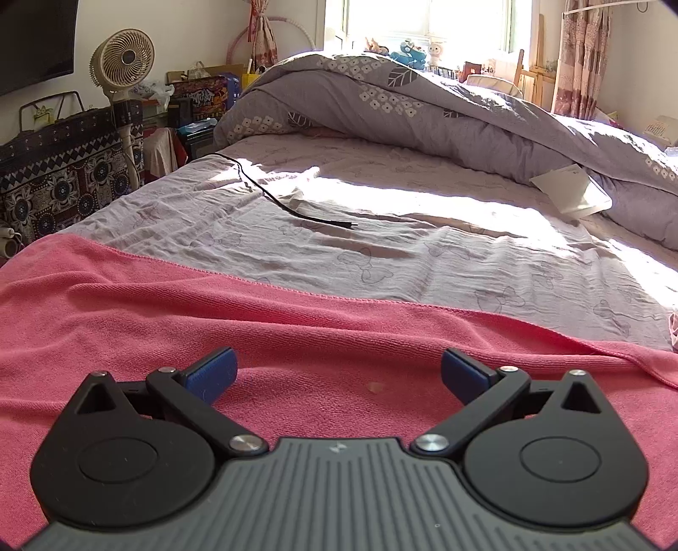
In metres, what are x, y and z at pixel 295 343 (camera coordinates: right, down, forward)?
(-0.027, 0.039, 0.180)

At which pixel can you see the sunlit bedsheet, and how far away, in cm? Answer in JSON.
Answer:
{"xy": [424, 237], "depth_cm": 34.2}

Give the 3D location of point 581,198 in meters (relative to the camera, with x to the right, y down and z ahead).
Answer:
(0.464, -0.150, 0.469)

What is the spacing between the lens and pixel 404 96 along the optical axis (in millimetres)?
627

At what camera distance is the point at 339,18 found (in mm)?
2015

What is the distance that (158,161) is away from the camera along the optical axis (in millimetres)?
1241

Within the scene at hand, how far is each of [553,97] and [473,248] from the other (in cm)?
180.5

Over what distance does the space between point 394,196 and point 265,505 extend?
431mm

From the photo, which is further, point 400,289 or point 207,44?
point 207,44

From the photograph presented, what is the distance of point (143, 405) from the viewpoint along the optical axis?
3.12 inches

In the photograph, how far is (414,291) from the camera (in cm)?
25.6

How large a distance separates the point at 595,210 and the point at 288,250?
0.565 metres

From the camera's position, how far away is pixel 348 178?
485 millimetres

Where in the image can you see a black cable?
(308, 218)

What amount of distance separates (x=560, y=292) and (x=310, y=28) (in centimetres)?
228.1

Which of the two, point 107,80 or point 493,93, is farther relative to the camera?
point 107,80

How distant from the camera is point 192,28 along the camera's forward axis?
140.8cm

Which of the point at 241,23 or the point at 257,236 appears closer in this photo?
the point at 257,236

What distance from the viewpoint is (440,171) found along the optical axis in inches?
22.69

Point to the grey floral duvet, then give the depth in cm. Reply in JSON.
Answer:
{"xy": [424, 106], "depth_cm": 61.7}

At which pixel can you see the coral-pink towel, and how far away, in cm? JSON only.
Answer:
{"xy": [170, 322], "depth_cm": 18.9}
